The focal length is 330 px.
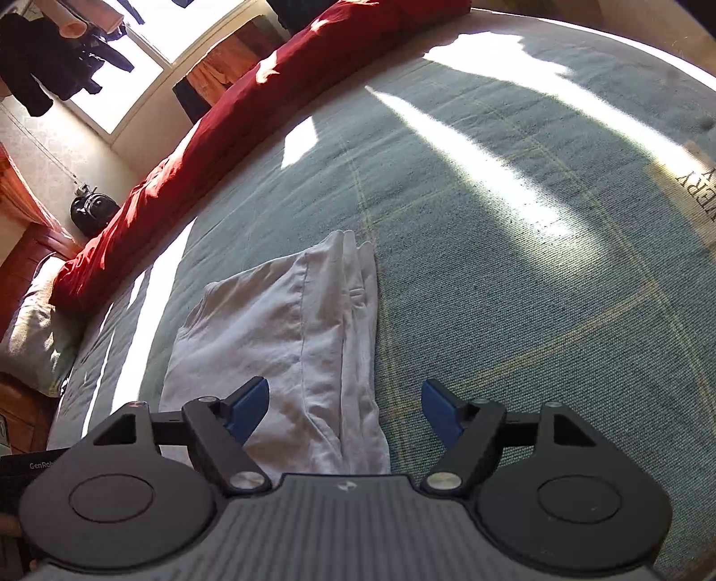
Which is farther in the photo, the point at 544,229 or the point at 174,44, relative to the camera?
the point at 174,44

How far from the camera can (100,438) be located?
0.201ft

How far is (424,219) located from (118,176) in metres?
2.678

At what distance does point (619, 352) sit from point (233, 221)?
461 millimetres

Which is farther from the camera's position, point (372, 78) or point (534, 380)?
point (372, 78)

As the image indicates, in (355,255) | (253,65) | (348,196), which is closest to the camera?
(355,255)

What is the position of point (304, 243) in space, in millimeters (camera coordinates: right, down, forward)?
(-39, -51, 293)

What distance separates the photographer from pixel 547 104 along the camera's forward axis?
0.212 metres

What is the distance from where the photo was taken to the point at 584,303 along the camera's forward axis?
0.133 m

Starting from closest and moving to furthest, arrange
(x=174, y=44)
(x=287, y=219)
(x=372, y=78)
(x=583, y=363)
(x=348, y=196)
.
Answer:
(x=583, y=363) < (x=348, y=196) < (x=287, y=219) < (x=372, y=78) < (x=174, y=44)

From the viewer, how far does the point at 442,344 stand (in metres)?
0.170

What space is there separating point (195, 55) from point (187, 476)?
252.9 centimetres

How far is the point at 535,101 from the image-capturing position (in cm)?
22.1

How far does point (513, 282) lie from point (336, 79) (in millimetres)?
603

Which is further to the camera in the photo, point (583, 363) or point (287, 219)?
point (287, 219)

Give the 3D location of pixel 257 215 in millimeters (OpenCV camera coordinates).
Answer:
(-114, -107, 400)

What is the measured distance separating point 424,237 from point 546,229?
83 mm

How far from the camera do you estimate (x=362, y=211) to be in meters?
0.269

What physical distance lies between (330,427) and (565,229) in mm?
174

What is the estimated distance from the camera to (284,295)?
0.814ft

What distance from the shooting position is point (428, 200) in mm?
234

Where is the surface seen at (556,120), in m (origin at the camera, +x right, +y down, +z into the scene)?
(0.169, -0.145, 0.197)

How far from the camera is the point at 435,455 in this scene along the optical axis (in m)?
0.140
